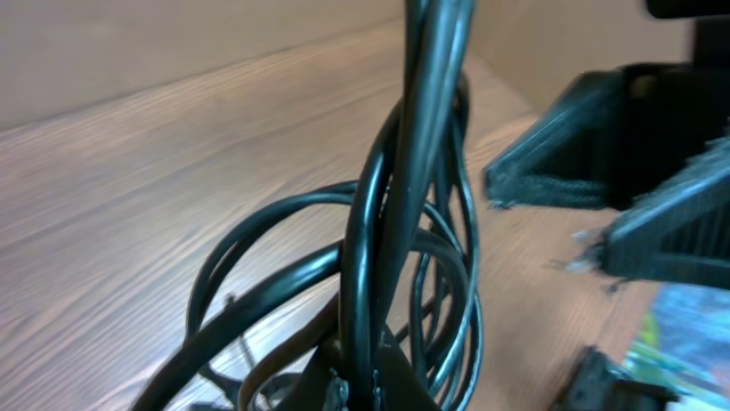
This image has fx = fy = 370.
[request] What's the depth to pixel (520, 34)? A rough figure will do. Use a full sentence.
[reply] In camera coordinates, pixel (520, 34) has a depth of 0.82 metres.
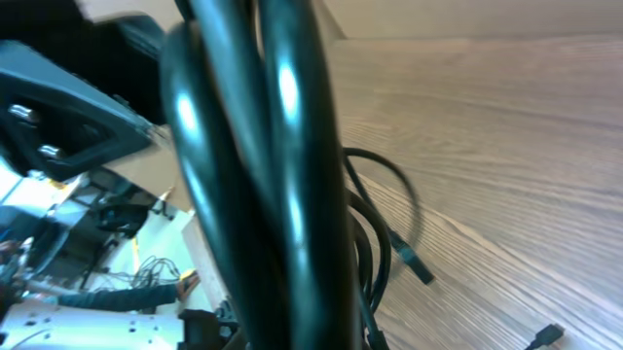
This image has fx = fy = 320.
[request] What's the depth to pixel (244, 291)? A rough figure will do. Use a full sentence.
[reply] In camera coordinates, pixel (244, 291) has a depth of 0.06 metres.
